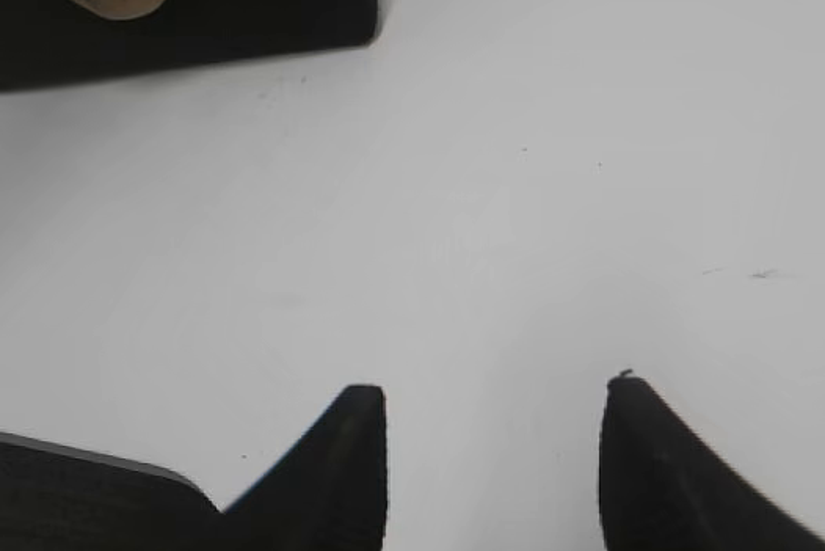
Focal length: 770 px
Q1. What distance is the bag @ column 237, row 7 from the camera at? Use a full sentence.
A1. The camera sees the bag @ column 237, row 7 at a depth of 439mm.

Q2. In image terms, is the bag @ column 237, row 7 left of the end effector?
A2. Yes.

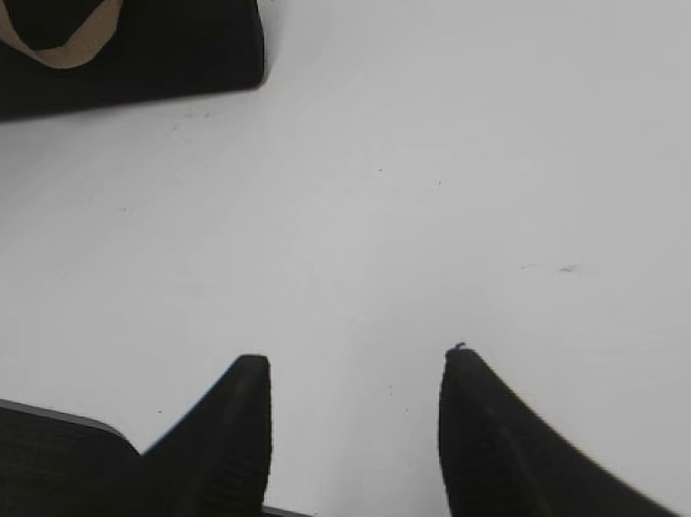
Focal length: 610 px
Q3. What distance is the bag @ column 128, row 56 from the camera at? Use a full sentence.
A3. The camera sees the bag @ column 128, row 56 at a depth of 434mm.

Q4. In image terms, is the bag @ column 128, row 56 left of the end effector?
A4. Yes.

